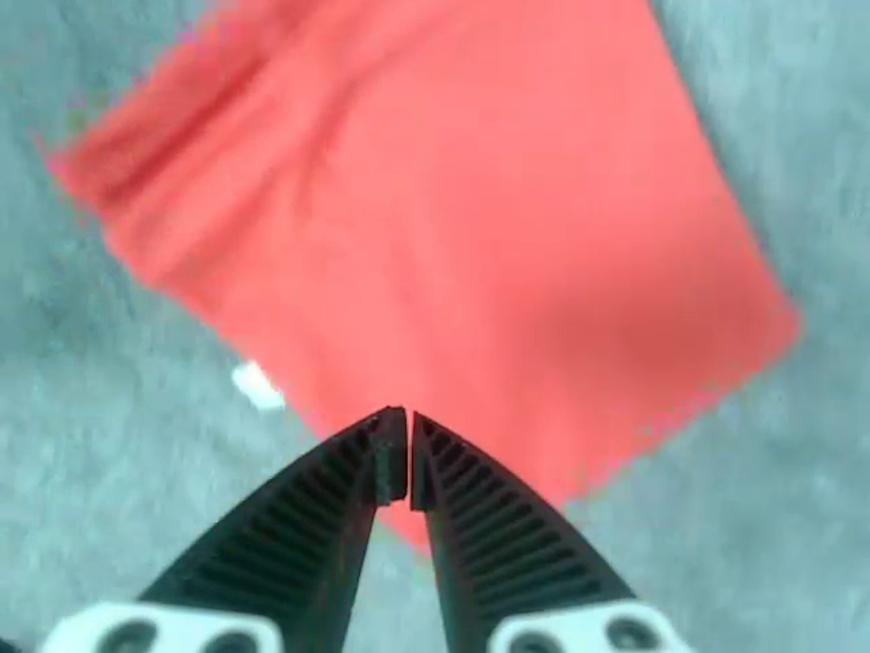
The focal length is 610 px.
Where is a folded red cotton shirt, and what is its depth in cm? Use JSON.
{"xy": [449, 231], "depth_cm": 19.2}
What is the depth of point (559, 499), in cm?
23.3
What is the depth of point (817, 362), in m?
0.212
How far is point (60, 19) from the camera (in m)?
0.168
